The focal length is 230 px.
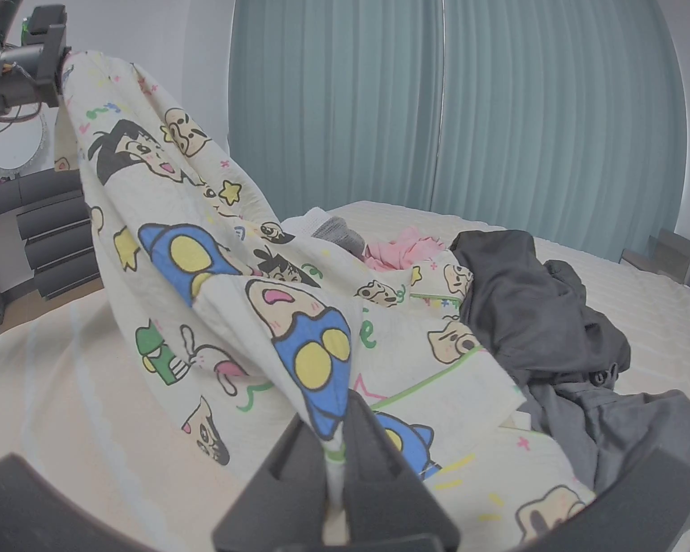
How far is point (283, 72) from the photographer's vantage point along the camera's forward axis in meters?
1.302

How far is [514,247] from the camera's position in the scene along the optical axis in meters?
0.254

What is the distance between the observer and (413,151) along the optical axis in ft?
4.034

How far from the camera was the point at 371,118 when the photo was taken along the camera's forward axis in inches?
49.26

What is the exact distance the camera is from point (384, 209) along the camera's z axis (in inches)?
40.62

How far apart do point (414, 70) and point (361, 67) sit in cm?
33.0

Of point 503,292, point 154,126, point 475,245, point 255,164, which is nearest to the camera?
point 154,126

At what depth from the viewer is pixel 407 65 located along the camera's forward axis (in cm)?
102.6

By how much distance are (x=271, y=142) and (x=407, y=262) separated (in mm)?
1746

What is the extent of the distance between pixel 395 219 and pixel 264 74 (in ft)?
5.308

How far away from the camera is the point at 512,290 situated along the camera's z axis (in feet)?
0.741

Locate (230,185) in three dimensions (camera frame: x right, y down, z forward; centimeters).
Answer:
(-9.8, -7.8, 17.8)

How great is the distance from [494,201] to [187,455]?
4.991 feet

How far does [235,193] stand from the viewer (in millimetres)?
184

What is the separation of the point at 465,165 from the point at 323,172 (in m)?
0.924

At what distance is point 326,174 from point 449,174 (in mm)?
809

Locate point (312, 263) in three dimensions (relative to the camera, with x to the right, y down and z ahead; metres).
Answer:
(-0.029, -0.011, 0.212)

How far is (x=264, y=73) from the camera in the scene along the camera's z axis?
1.343m

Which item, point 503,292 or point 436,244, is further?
point 436,244

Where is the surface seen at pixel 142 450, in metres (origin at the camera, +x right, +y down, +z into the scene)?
(-0.142, 0.127, 0.104)

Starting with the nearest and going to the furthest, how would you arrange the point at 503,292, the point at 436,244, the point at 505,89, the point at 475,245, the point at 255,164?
1. the point at 503,292
2. the point at 475,245
3. the point at 436,244
4. the point at 505,89
5. the point at 255,164

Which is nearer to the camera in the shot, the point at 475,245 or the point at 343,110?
the point at 475,245

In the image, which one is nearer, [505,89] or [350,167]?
[505,89]
